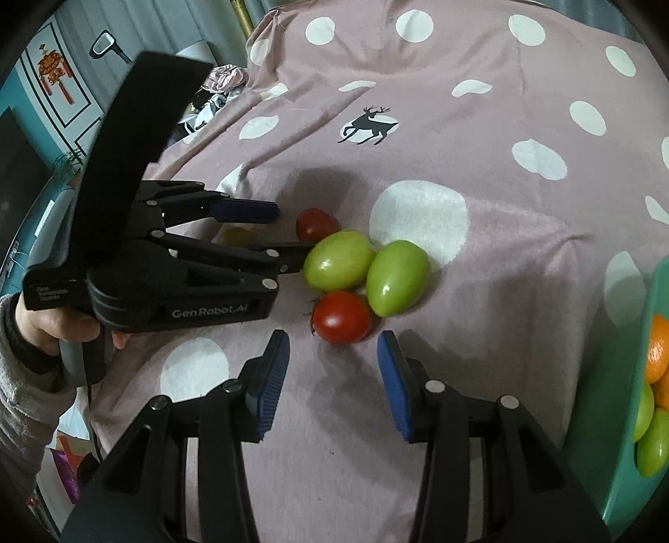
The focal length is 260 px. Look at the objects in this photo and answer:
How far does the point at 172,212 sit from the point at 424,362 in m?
0.176

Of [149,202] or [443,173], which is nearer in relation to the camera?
[149,202]

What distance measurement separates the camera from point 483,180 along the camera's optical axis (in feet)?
0.604

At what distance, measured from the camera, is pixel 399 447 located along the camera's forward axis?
0.347ft

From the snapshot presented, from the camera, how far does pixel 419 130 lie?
0.241m

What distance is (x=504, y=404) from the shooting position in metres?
0.061

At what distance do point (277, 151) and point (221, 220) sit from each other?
12.2cm

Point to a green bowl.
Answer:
[627, 417]

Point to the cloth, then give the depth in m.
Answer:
[481,293], 0.133 m

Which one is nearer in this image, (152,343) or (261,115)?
(152,343)

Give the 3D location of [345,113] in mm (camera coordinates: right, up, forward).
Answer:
(12, 218, 302)

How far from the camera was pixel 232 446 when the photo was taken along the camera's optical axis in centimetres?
5.1

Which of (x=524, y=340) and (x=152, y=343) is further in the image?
(x=152, y=343)

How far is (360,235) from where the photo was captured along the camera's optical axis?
0.152 m

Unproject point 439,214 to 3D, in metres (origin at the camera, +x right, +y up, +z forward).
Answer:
(0.067, 0.038, 0.154)

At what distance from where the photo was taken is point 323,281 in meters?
0.146

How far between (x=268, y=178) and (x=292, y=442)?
0.677 feet

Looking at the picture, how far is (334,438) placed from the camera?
0.117 metres

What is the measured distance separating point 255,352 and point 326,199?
123mm
